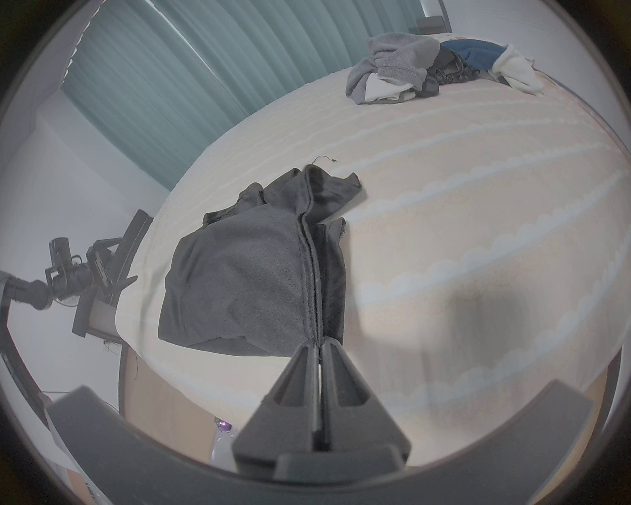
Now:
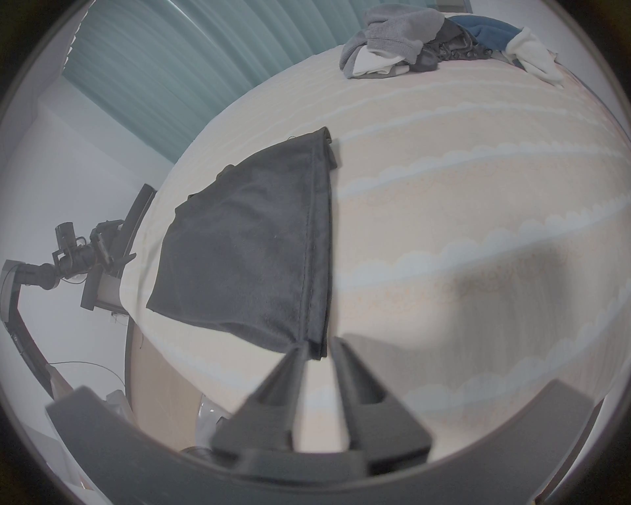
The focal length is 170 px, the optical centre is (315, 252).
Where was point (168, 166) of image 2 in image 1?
[164, 192]
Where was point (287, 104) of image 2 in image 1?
[299, 128]
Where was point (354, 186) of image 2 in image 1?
[403, 199]
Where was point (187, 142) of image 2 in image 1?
[181, 168]
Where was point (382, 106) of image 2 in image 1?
[403, 129]
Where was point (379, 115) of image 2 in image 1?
[404, 138]
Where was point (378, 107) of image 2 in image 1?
[400, 130]
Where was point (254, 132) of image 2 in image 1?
[270, 154]
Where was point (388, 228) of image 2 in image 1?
[445, 233]
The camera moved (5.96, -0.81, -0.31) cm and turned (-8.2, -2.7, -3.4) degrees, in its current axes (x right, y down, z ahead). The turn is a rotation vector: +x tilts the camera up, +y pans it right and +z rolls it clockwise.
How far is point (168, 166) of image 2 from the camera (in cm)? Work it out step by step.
In image 1: (164, 192)
Lens distortion: too large to triangulate
Depth by eye ≈ 173.1 cm
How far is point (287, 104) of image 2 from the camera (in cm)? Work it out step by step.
In image 1: (299, 128)
Lens distortion: too large to triangulate
Depth by eye ≈ 30.0 cm
